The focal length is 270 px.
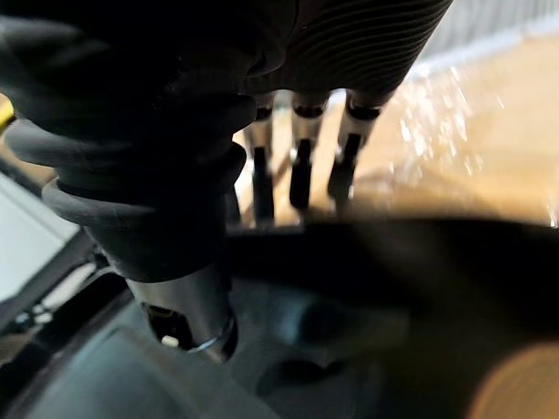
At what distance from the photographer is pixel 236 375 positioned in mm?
107

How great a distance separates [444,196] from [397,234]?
7.7 cm

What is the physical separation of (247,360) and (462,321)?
0.255ft

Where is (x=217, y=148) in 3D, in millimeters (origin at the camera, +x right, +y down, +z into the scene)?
(-12, -12, 54)

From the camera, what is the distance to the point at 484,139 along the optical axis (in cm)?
17.2

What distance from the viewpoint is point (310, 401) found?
0.288 ft

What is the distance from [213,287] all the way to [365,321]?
0.191 feet

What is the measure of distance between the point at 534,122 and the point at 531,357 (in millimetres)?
148

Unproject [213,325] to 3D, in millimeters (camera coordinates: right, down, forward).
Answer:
(-19, 34, 79)

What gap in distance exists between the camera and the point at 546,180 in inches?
5.32

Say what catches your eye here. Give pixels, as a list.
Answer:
- dark housing (369, 302)

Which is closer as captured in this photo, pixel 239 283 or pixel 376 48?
pixel 376 48

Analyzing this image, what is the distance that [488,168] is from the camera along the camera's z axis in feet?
0.519

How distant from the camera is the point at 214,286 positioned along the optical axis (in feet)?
0.244

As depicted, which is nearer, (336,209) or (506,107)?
(336,209)

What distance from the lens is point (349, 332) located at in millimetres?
99

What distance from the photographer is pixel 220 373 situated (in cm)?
11.1

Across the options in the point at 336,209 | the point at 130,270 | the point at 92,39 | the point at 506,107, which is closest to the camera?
the point at 92,39
